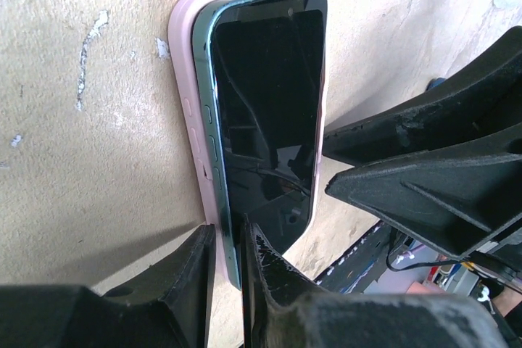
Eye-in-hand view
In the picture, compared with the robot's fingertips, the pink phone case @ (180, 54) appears higher.
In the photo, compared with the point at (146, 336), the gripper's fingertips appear higher.
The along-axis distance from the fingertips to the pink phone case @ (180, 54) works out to 2 centimetres.
